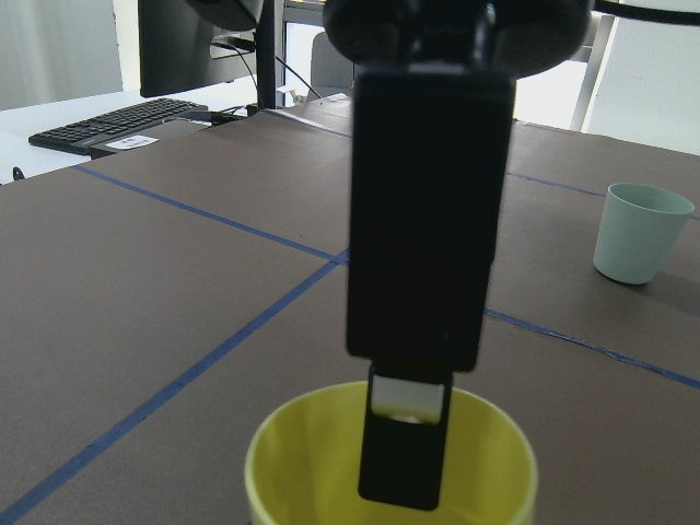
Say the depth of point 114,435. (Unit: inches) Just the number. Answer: 11.7
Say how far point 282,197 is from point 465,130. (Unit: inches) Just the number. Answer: 22.0
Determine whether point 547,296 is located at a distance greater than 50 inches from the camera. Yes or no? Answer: no
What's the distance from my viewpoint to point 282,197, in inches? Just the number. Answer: 24.7
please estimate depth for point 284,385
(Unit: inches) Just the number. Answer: 13.6
